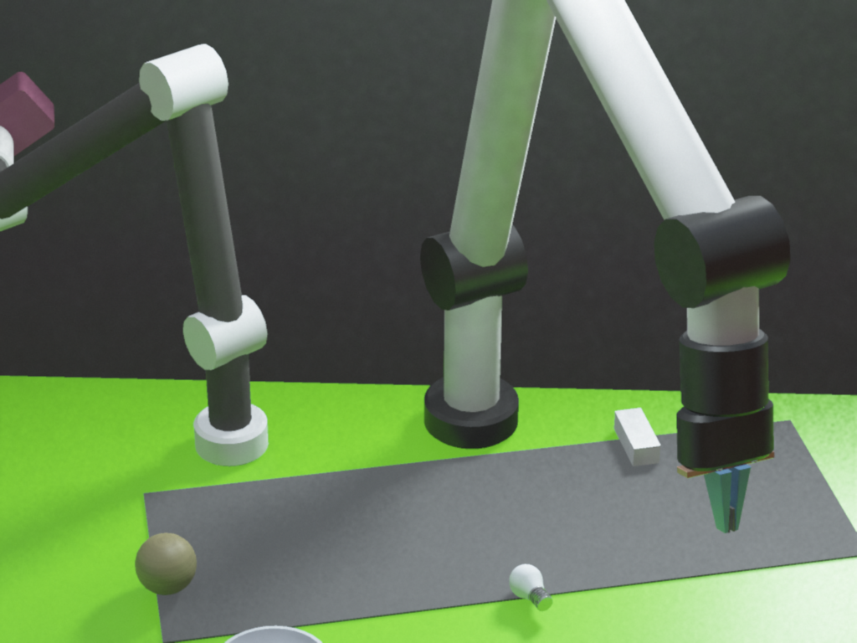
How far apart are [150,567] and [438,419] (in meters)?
0.366

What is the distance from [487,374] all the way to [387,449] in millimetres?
130

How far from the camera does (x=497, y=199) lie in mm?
1944

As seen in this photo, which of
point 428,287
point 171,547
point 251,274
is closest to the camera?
point 171,547

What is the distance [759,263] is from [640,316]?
0.835m

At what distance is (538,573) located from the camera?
6.234ft

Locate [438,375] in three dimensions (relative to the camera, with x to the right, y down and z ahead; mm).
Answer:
(12, 66, 2528)

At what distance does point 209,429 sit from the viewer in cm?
207.7

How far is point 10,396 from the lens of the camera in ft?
7.177

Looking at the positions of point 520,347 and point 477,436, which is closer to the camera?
point 477,436

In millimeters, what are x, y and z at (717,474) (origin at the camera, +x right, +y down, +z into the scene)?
(237, 125, 1700)

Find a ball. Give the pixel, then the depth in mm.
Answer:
(165, 563), 1878 mm

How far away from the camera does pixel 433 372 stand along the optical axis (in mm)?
2527

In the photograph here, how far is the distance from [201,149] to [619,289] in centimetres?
68.9

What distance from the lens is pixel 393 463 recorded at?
2.089 metres

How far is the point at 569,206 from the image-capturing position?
7.858 feet

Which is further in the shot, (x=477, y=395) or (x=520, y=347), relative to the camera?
(x=520, y=347)

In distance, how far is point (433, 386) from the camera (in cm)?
214.4
